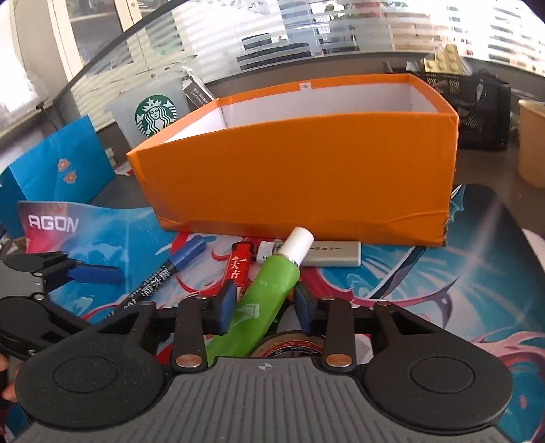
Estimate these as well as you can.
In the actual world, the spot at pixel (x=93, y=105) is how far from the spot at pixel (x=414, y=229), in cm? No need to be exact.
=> 88 cm
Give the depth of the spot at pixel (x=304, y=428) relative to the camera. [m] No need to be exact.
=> 0.04 m
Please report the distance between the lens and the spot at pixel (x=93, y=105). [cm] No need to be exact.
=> 61 cm
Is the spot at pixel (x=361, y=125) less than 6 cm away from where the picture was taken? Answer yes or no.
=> no
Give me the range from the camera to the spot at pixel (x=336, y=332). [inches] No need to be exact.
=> 3 in
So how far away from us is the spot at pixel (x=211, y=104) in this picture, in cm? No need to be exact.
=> 34 cm
